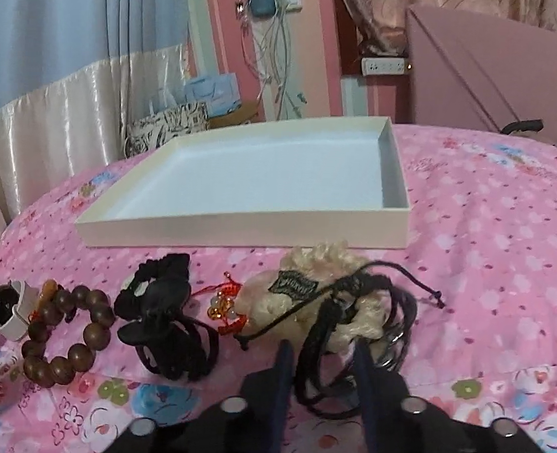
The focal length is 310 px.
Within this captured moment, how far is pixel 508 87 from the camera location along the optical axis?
0.725 meters

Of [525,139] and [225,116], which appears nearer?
[525,139]

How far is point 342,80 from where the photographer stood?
0.988 metres

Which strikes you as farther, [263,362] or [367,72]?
[367,72]

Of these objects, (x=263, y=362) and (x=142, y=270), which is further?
(x=142, y=270)

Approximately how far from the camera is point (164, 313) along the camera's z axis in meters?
0.141

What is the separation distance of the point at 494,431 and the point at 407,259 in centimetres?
15.5

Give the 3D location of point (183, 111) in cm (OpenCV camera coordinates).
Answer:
(-26.0, -31.4, 76.5)

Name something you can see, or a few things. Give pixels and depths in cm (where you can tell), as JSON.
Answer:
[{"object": "red charm", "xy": [224, 306], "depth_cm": 18.7}, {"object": "empty white tray", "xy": [241, 239], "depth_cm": 23.8}, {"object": "cream scrunchie", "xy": [326, 279], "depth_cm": 15.0}, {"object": "brown wooden bead bracelet", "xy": [67, 334]}, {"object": "pink headboard", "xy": [546, 89], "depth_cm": 67.7}, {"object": "black cord bracelet", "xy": [336, 334]}]

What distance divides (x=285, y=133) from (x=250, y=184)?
0.129 metres

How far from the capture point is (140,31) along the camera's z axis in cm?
73.8

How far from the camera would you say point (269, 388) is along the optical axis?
3.17 inches

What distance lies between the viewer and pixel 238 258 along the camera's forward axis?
0.235 metres

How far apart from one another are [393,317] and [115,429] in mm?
162

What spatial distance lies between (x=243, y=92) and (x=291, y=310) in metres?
1.106

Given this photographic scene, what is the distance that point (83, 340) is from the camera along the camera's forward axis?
18.7cm

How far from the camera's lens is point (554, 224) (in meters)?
0.188

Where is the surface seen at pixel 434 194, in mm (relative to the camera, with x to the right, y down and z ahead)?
(138, -32, 250)
